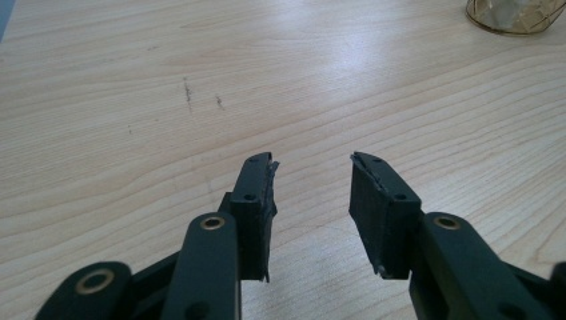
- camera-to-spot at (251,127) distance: 0.196 meters
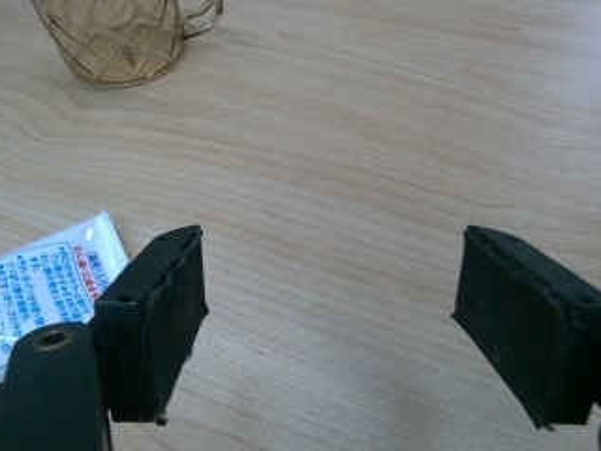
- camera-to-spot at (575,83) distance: 0.225 meters
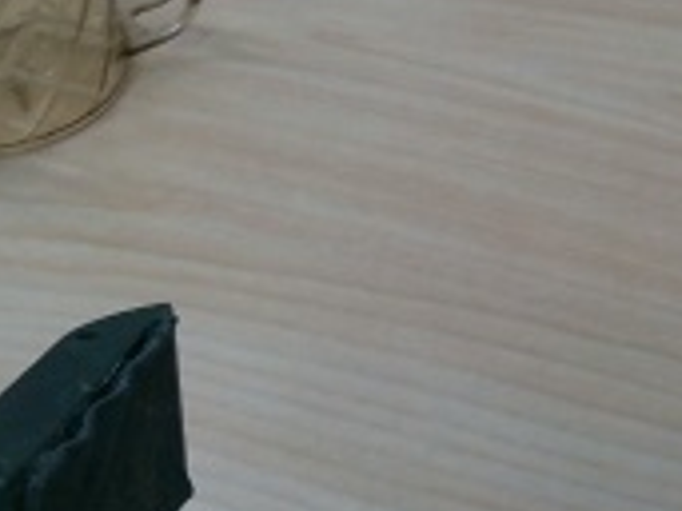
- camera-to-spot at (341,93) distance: 0.268 meters
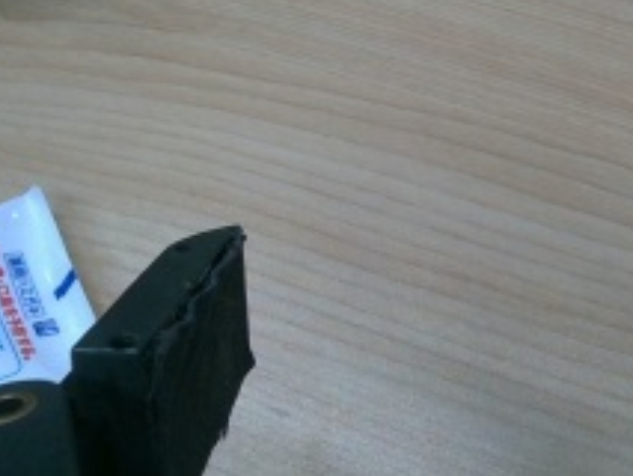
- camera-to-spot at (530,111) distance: 0.179 meters
